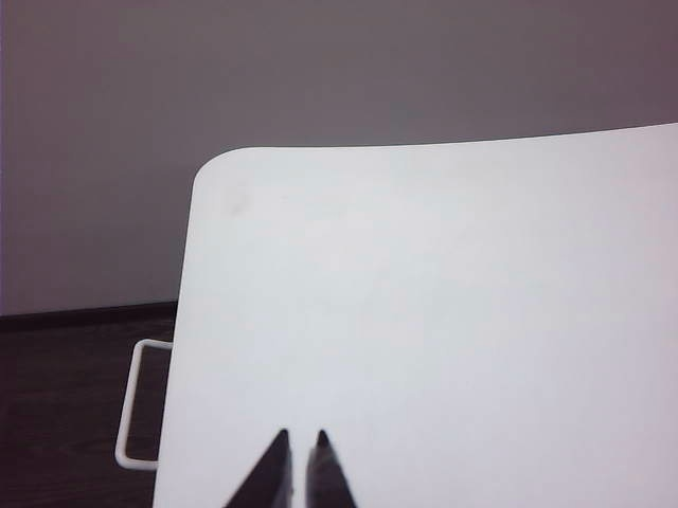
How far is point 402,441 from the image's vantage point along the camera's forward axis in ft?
0.861

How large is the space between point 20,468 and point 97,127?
702 mm

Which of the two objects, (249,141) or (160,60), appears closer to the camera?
(160,60)

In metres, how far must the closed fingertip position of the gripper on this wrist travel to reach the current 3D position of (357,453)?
0.178

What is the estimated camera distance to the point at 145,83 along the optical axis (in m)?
0.715

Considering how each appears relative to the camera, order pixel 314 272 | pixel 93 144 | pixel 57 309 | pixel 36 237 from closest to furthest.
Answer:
pixel 314 272 < pixel 93 144 < pixel 36 237 < pixel 57 309

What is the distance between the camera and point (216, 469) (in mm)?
255

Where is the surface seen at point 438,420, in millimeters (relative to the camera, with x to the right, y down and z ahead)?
(50, 93, 270)

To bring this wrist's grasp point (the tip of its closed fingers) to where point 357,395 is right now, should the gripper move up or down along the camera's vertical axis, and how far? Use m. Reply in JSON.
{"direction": "down", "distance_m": 0.044}

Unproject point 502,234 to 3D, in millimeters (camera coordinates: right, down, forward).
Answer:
(119, -16, 370)

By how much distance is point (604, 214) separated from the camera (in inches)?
15.10

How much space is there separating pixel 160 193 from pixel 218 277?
1.998 ft

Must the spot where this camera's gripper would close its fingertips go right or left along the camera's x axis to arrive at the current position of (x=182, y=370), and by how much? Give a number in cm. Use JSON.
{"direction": "left", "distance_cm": 9.2}

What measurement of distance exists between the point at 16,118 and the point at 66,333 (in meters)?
0.603

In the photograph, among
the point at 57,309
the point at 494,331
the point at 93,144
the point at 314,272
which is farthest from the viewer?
the point at 57,309

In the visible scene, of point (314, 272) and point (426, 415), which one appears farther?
point (314, 272)

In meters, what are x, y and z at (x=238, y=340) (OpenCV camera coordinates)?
(-0.070, 0.055, 0.309)

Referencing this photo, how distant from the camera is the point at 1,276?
1.018 metres

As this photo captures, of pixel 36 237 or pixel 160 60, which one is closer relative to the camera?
pixel 160 60

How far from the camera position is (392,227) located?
1.240ft

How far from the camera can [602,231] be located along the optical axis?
37.1 centimetres

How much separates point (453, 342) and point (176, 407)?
0.171 m

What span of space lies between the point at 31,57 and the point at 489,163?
63.9 centimetres

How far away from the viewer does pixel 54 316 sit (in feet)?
3.758

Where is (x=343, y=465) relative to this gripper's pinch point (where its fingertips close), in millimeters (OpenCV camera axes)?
(7, 73, 160)

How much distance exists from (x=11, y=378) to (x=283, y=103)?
0.894 metres

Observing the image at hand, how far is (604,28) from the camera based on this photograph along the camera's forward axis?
0.703 meters
